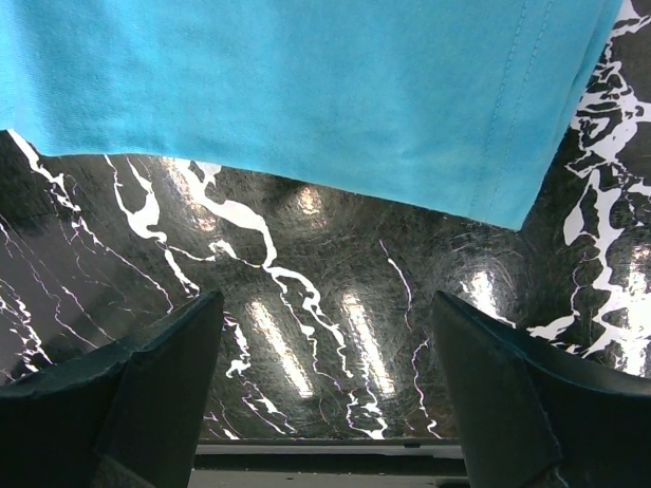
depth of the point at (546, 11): 4.3 inches
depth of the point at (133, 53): 5.3 inches
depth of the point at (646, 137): 4.9 inches
